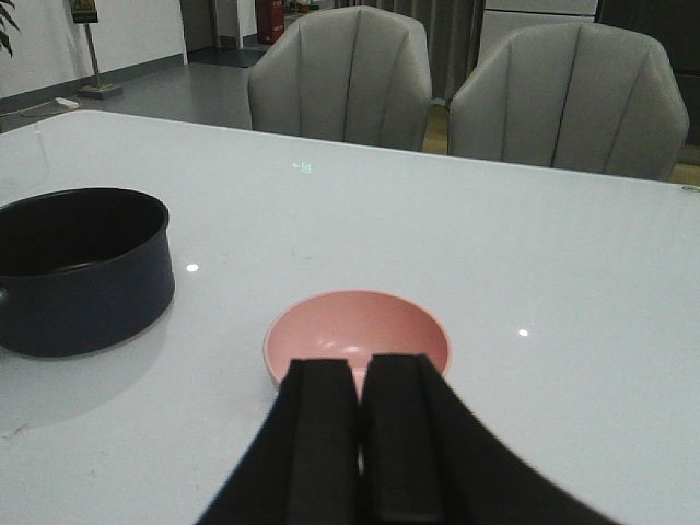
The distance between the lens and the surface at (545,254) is 617 millimeters.
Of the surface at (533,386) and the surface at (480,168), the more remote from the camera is the surface at (480,168).
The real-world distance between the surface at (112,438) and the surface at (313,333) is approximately 159 millimeters.
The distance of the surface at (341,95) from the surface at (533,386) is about 1106 millimeters.
